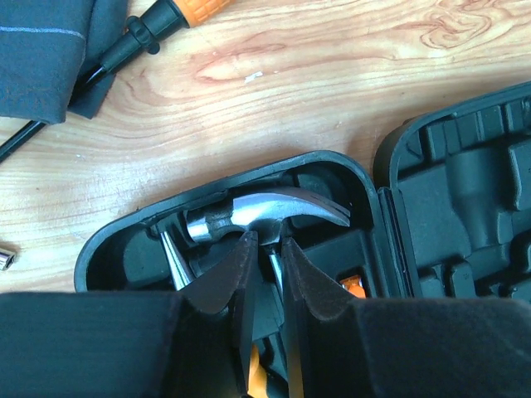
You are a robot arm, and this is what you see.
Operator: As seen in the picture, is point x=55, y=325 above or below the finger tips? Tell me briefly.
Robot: Point x=55, y=325 appears below the finger tips in the picture.
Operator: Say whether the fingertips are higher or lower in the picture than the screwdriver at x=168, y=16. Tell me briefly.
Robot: In the picture, the fingertips appear lower than the screwdriver at x=168, y=16.
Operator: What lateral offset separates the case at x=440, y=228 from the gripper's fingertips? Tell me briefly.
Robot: Estimate: 3.8 in to the right.
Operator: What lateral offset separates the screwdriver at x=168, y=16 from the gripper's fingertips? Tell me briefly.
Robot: Estimate: 1.8 in to the left.
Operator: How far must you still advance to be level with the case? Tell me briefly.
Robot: 1.0 in.
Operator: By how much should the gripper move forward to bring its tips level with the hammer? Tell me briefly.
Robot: Still 0.3 in.
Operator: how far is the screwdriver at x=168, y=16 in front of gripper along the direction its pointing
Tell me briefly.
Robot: Still 2.7 in.
